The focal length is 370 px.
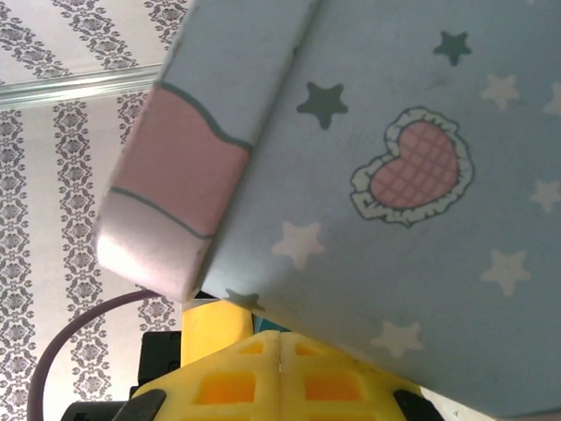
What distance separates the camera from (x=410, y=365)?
2.40 inches

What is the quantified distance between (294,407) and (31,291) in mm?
825

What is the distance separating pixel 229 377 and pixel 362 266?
0.036 m

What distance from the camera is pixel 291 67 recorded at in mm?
55

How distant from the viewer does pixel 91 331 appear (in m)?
0.702

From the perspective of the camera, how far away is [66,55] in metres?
0.688

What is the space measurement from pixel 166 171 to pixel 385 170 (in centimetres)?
3.3

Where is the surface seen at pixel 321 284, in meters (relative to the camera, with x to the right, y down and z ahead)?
(0.007, 0.012, 0.059)

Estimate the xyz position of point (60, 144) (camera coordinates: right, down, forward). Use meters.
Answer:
(-0.462, -0.138, 0.757)

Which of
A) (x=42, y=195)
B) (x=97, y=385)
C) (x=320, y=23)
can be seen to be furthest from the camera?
(x=42, y=195)

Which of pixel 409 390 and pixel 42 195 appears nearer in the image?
pixel 409 390

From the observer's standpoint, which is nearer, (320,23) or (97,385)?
(320,23)

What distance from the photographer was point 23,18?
0.584 m

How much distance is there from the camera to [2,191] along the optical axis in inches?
28.98

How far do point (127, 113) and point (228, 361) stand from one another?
0.805 metres

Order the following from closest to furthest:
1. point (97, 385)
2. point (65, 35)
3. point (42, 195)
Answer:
point (65, 35)
point (97, 385)
point (42, 195)

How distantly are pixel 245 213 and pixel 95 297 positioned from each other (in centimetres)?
76.6

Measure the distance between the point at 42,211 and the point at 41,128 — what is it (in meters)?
0.179

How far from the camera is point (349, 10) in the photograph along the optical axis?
5.5 cm

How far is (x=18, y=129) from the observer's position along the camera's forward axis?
0.757 meters

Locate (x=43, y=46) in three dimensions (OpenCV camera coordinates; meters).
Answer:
(-0.429, -0.297, 0.653)

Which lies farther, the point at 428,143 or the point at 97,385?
the point at 97,385

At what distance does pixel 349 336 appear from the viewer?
0.061m
